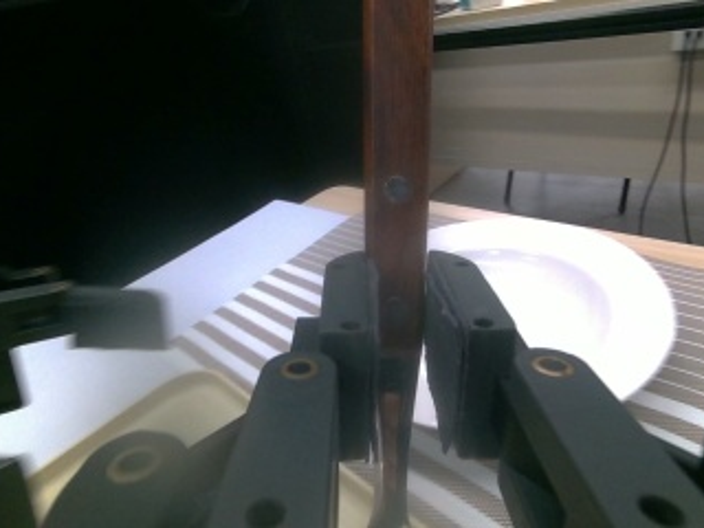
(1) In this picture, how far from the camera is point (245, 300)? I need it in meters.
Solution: 0.439m
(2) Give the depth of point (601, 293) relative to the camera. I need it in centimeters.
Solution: 30.4cm
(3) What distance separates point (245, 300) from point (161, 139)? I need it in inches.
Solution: 19.7in
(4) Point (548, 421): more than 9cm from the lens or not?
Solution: Nope
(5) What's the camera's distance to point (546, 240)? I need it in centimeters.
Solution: 35.7cm
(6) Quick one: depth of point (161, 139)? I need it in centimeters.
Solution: 81.1cm
